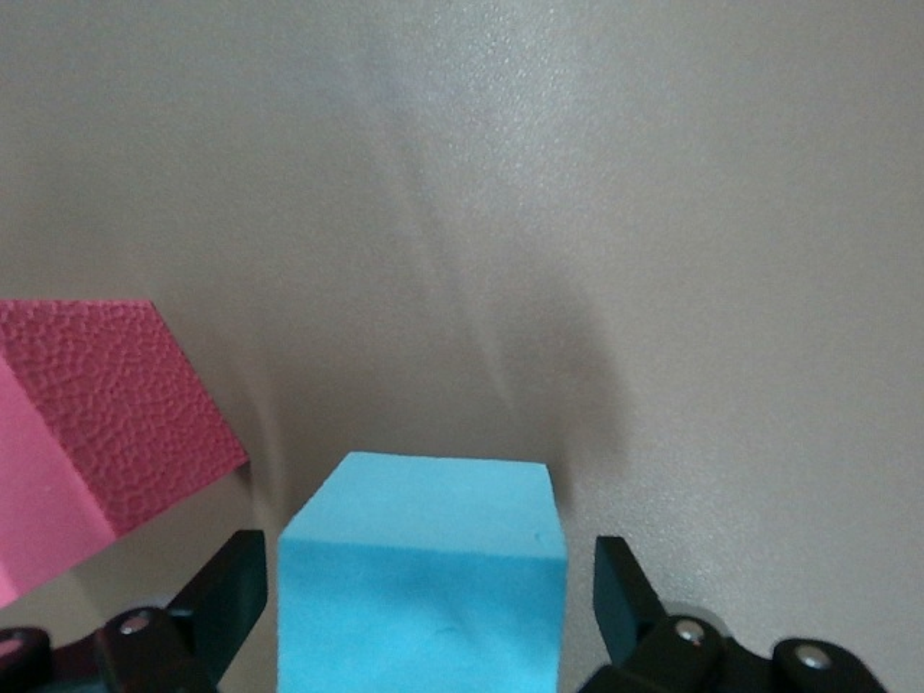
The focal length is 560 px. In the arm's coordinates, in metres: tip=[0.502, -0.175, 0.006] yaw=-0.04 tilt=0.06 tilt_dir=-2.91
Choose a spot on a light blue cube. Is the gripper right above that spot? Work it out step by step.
Light blue cube: pixel (417, 543)
Going straight down, the gripper lands at: (431, 564)
Offset right in the picture ≈ 0.003 m
Offset up in the picture ≈ 0.026 m
Picture right, in the arm's axes = (cos(yaw), sin(yaw)) = (cos(-0.04), sin(-0.04)) = (0.999, -0.040)
Picture up, in the arm's axes = (-sin(yaw), cos(yaw)) = (0.040, 0.999)
Move = offset right * picture right + offset up * picture up = 0.003 * (0.999, -0.040) + 0.026 * (0.040, 0.999) = (0.004, 0.026) m
New position = tip + move = (0.502, -0.175) + (0.004, 0.026) = (0.506, -0.149) m
Distance to move = sqrt(0.004^2 + 0.026^2) = 0.026 m
Lined up (within 0.02 m)? 0.026 >= 0.02, so no
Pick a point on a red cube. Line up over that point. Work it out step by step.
Red cube: pixel (100, 420)
Going straight down, the gripper lands at: (431, 564)
Offset right in the picture ≈ -0.072 m
Offset up in the picture ≈ 0.051 m
Picture right, in the arm's axes = (cos(yaw), sin(yaw)) = (cos(-0.04), sin(-0.04)) = (0.999, -0.040)
Picture up, in the arm's axes = (-sin(yaw), cos(yaw)) = (0.040, 0.999)
Move = offset right * picture right + offset up * picture up = -0.072 * (0.999, -0.040) + 0.051 * (0.040, 0.999) = (-0.070, 0.054) m
New position = tip + move = (0.502, -0.175) + (-0.070, 0.054) = (0.432, -0.121) m
Distance to move = sqrt((-0.070)^2 + 0.054^2) = 0.088 m
Lined up to begin with (within 0.02 m)? 0.088 >= 0.02, so no
